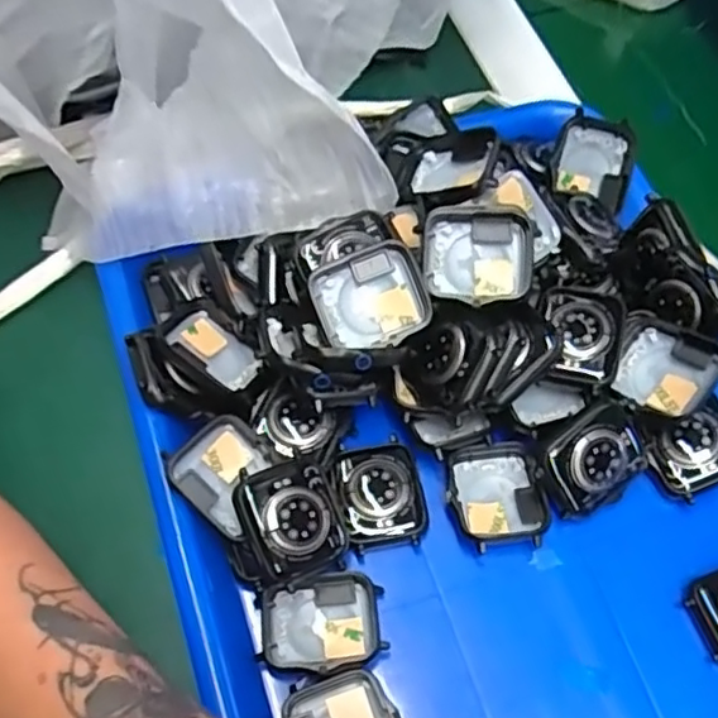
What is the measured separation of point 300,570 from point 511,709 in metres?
0.095

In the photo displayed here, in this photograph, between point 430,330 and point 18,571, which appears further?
point 430,330

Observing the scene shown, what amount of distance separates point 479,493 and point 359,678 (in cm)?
9.2

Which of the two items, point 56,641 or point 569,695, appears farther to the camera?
point 569,695

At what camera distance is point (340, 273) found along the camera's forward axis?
0.301 metres

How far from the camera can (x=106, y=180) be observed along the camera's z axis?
1.064ft

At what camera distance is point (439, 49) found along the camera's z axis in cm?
43.3

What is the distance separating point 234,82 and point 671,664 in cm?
31.2

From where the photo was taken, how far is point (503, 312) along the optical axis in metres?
0.299

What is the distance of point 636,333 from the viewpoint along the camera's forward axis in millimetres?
314

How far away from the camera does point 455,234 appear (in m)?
0.311

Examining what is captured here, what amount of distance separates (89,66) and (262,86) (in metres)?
0.075

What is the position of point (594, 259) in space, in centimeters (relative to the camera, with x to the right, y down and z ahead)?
(10.0, -3.9, 32.1)

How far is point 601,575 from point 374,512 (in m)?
0.095

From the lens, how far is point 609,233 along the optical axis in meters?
0.330

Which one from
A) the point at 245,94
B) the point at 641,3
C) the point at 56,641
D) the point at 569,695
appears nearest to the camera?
the point at 56,641

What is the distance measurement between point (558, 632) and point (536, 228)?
160 mm

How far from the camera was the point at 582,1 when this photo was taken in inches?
19.14

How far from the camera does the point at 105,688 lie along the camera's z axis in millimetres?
191

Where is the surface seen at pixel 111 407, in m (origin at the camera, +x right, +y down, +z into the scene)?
(-0.122, 0.027, 0.375)

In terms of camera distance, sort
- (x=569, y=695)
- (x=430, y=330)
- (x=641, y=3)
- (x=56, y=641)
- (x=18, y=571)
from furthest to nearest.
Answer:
(x=641, y=3) > (x=430, y=330) > (x=569, y=695) > (x=18, y=571) > (x=56, y=641)

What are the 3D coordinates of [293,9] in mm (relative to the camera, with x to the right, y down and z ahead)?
(-29, -158, 385)

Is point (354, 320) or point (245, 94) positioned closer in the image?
point (354, 320)
